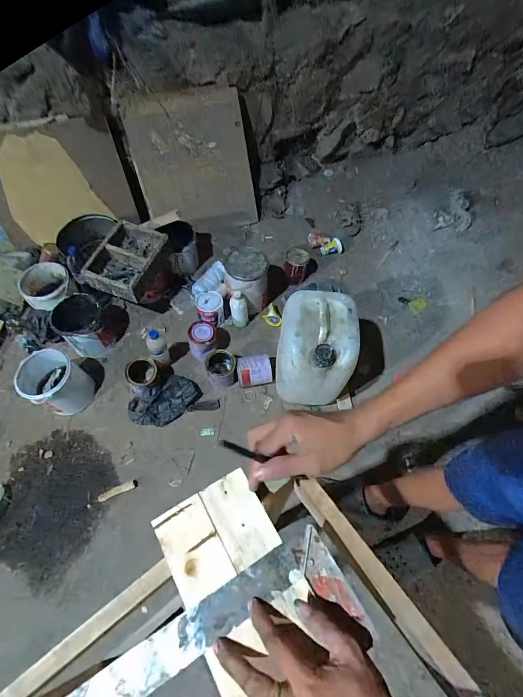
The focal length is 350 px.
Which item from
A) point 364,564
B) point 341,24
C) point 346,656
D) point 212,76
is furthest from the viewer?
point 212,76

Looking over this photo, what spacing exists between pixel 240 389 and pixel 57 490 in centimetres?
71.4

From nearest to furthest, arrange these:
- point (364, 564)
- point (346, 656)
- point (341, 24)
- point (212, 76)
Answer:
point (346, 656) < point (364, 564) < point (341, 24) < point (212, 76)

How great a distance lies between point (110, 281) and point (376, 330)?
111.4 cm

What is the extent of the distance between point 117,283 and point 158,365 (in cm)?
35.1

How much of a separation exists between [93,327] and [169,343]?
0.294m

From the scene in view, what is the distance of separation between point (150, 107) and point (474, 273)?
170.3cm

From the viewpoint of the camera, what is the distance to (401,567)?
104.0 centimetres

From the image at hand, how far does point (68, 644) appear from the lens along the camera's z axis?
14.92 inches

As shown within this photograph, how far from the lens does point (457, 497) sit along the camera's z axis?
2.358ft

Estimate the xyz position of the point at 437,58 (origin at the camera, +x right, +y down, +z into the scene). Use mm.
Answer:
(904, -1490, 1775)

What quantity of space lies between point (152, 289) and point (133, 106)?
0.823 m

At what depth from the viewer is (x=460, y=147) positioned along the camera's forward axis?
2.139 metres

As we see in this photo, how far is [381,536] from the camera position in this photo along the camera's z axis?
3.581ft

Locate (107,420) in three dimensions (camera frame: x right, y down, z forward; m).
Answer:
(-0.583, 0.272, 1.312)

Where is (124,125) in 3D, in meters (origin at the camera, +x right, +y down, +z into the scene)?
(-0.609, -0.989, 1.534)

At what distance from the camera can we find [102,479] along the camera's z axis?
1.209 m

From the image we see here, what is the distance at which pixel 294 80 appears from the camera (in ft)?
5.373

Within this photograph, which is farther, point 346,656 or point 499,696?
point 499,696

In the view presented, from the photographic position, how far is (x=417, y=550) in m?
1.054

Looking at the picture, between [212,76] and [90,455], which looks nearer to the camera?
[90,455]

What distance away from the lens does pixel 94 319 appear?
141.0cm
